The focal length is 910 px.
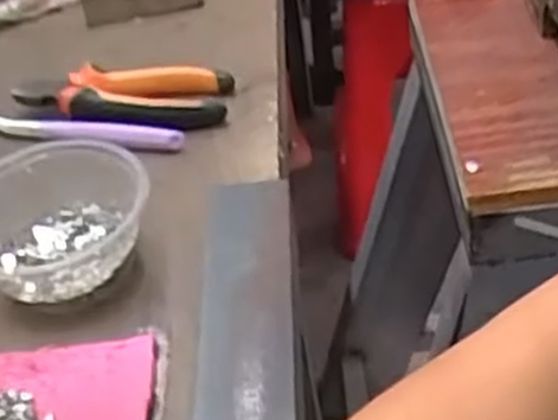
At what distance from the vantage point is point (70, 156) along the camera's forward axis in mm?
536

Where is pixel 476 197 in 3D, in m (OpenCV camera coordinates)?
(0.130, -0.008, 0.591)

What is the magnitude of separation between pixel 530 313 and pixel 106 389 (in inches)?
8.41

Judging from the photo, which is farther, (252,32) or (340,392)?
(340,392)

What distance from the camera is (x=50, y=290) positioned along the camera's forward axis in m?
0.49

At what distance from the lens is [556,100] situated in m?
0.65

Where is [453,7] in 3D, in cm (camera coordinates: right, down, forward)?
(15.2, -17.7, 78.8)

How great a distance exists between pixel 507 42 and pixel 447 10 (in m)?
0.08

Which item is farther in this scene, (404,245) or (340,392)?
(340,392)

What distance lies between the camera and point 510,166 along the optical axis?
0.60 m

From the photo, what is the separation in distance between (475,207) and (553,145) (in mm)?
74

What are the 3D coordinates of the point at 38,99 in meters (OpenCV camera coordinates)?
(-0.167, -0.077, 0.643)

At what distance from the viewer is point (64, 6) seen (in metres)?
0.78

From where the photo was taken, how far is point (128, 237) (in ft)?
1.63

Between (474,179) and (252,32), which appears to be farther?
(252,32)

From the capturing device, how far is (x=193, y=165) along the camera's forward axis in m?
0.59

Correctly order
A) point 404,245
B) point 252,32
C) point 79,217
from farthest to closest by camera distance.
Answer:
point 404,245, point 252,32, point 79,217

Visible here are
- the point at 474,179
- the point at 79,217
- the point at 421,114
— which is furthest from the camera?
the point at 421,114

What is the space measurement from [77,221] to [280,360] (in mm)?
161

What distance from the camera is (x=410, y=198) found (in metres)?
0.94

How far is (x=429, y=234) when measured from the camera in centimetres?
100.6

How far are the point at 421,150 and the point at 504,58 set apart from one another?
0.18 m

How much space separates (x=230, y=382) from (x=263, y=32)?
1.151 feet
